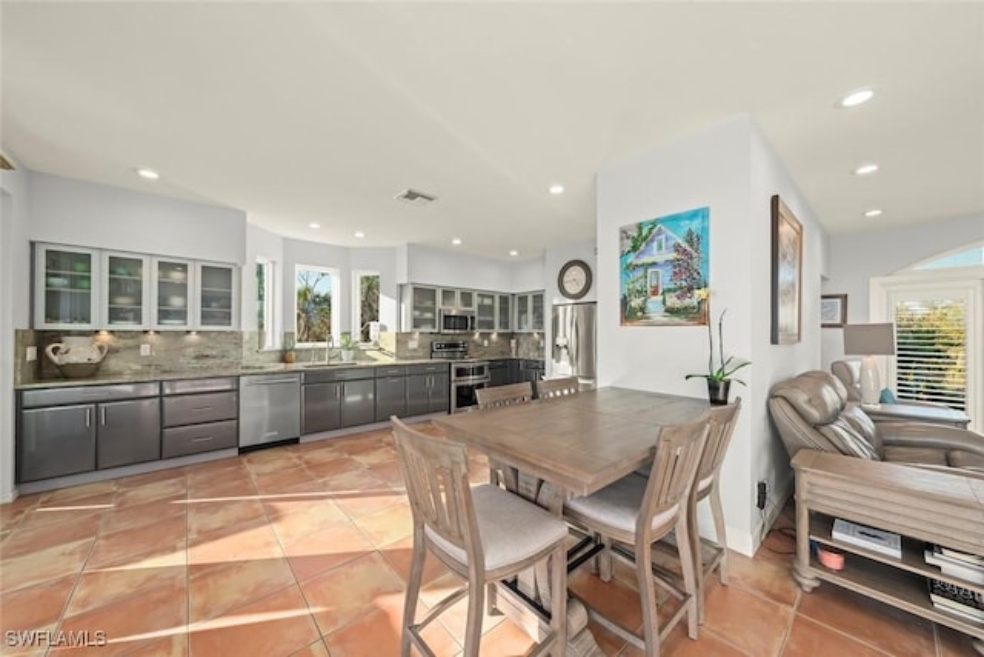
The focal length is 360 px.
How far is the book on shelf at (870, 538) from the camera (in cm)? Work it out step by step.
Endpoints: (831, 528), (901, 548)
Actual size ≈ 34.4 cm
Size in the image = √((901 - 831)² + (548 - 528)²) = 73 px
Depth = focal length × actual size / size in the image = 360 × 34.4 / 73 = 169.6 cm
